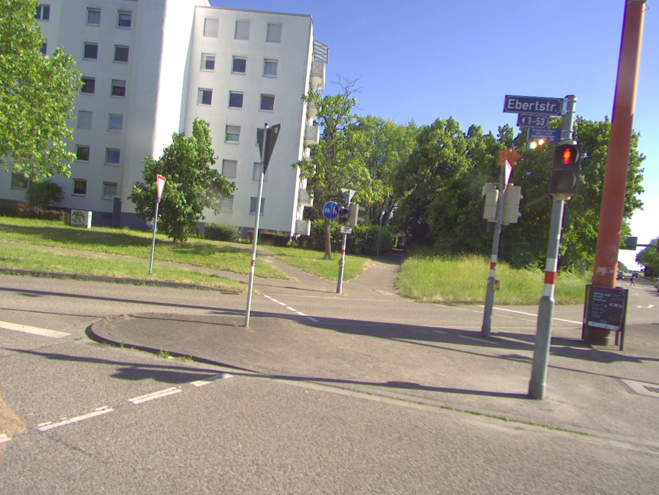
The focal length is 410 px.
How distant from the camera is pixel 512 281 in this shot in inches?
883

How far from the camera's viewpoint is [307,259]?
73.4 feet

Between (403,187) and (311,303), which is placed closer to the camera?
(311,303)

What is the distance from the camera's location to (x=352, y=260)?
2433 cm

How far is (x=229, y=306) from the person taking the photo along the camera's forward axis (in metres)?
8.97

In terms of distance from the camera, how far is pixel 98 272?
1083 centimetres

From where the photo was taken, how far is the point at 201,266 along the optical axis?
686 inches

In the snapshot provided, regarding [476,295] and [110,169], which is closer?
[476,295]

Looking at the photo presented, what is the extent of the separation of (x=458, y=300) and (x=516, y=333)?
617 cm

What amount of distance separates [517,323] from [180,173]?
1784cm

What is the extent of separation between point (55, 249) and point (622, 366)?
18214 mm

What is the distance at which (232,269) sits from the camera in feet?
55.4

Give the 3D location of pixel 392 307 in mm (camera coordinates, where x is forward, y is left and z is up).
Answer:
(12175, -1863, -1725)

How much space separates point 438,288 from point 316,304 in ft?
25.9

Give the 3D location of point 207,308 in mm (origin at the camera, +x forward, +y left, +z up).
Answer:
(8294, 2526, -1218)

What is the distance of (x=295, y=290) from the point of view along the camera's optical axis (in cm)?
1374

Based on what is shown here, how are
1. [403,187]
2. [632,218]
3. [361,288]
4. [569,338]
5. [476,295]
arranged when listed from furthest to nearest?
[403,187] > [632,218] > [476,295] > [361,288] > [569,338]

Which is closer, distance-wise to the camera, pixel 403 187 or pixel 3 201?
pixel 3 201

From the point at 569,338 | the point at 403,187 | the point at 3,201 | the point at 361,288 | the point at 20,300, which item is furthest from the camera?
the point at 403,187

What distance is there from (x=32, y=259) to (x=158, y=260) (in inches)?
244

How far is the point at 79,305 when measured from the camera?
704 cm

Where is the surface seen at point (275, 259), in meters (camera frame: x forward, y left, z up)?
(21.46, 2.90, -0.63)

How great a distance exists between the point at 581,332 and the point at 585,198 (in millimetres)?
21298
